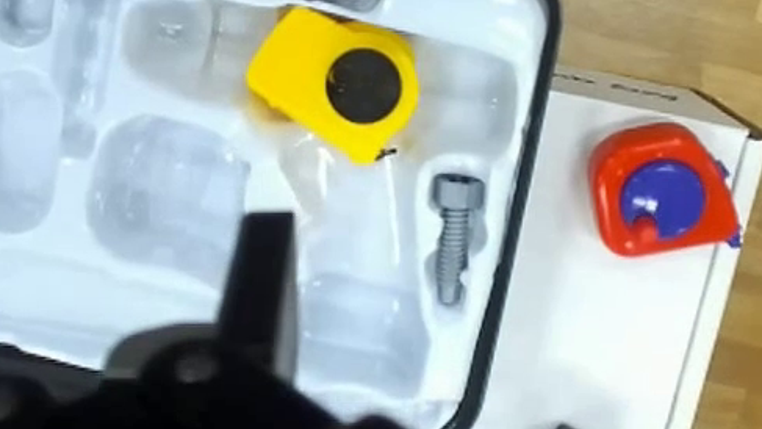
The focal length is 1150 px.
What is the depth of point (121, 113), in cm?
45.4
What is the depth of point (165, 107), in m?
0.45
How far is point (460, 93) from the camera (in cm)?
45.3
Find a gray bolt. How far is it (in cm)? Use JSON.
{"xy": [457, 190], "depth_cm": 45.1}
